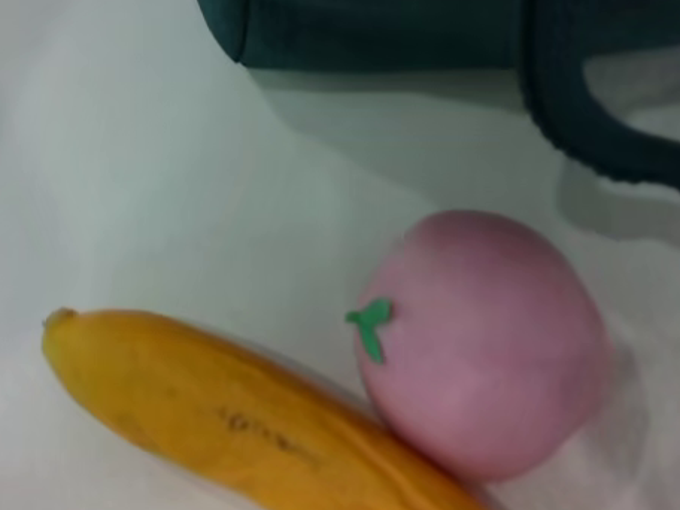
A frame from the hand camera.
What is the depth value of pixel 296,303? about 272 mm
200 mm — is pixel 562,185 closer than that to the camera? no
Pixel 357,455 and pixel 301,281: which of them is farther from the lens? pixel 301,281
Which has more distance from the camera: pixel 404,209 or pixel 117,401? pixel 404,209
what is distance of pixel 212,284 to the camera about 276 mm
